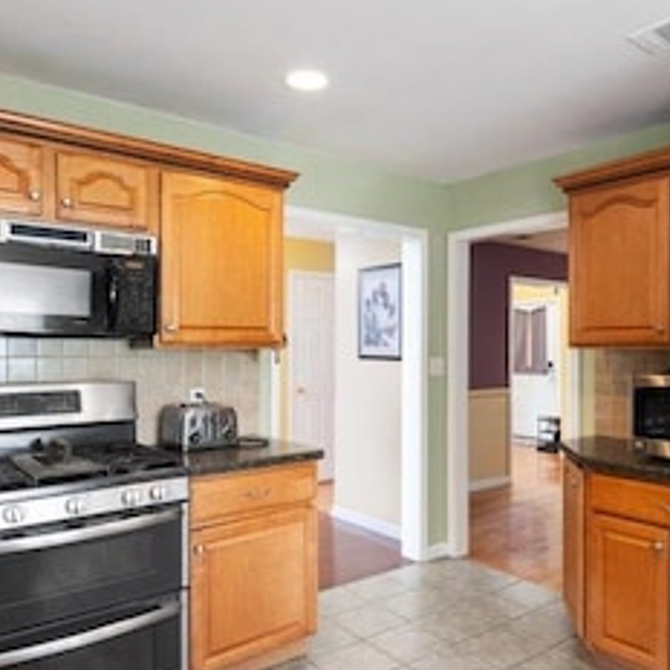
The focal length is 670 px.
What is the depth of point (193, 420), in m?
3.020
